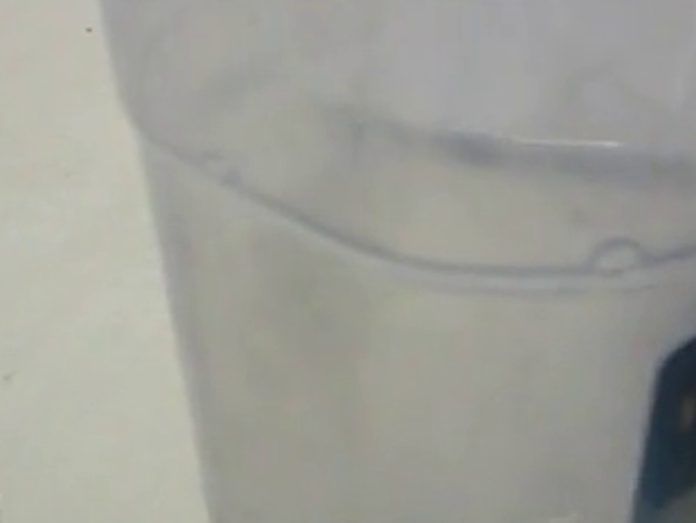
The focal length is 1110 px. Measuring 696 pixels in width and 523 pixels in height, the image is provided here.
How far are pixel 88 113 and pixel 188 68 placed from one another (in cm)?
3.9

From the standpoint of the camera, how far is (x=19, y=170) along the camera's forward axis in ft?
1.105

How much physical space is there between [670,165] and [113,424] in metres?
0.168

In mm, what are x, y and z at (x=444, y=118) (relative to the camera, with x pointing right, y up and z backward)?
(28, 41, -316)

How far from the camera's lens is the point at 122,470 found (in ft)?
0.785

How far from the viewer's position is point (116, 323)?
10.94 inches

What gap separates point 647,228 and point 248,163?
0.386ft

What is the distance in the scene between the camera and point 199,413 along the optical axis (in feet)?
0.825

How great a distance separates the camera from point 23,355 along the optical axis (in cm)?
27.0

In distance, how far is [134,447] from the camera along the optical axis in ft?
0.802

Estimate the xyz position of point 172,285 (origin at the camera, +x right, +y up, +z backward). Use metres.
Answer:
(-0.046, -0.006, -0.288)

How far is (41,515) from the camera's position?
0.230 metres

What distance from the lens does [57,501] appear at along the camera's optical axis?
0.233 meters

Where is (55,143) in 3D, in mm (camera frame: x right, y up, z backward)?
(-92, 37, -348)

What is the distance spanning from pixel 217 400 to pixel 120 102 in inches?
5.94

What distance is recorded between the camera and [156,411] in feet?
0.831
